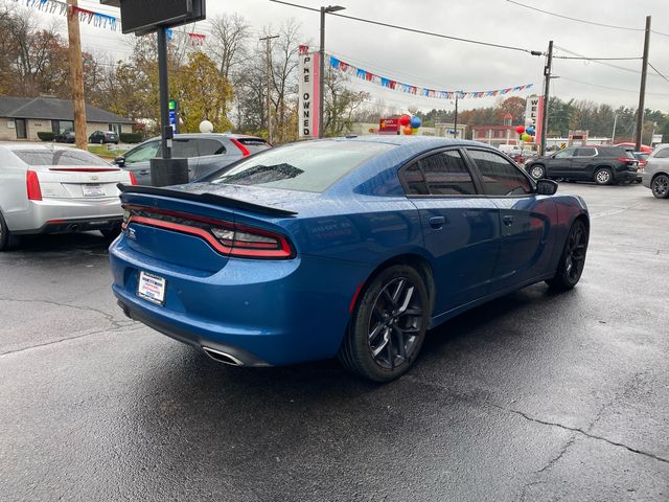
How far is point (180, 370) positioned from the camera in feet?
11.4

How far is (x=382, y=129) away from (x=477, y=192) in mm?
30746

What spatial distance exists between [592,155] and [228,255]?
2326 centimetres

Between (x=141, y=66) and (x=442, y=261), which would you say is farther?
(x=141, y=66)

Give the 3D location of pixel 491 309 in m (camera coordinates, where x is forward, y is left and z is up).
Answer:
(4.97, -1.49, -0.55)

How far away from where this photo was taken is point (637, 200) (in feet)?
53.9

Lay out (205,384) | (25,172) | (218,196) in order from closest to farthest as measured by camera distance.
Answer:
1. (218,196)
2. (205,384)
3. (25,172)

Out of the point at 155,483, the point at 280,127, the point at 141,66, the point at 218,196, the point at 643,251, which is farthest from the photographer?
the point at 280,127

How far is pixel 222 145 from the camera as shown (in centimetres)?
973

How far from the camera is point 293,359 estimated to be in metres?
2.80

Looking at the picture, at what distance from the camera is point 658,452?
2.61m

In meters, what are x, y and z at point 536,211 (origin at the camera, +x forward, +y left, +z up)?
(4.61, -1.78, 0.34)

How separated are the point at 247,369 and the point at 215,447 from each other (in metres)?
0.93

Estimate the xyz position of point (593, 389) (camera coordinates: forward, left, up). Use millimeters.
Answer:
(3299, -1627, -871)

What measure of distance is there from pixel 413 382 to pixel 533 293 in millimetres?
2721

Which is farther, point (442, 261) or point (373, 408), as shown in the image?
point (442, 261)

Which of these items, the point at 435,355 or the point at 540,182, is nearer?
the point at 435,355

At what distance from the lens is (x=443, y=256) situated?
11.6 ft

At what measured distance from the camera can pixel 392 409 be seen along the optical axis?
118 inches

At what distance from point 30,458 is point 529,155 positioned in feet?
132

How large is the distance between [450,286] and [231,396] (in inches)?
65.2

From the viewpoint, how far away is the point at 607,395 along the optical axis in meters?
3.22

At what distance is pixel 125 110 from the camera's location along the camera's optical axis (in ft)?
188
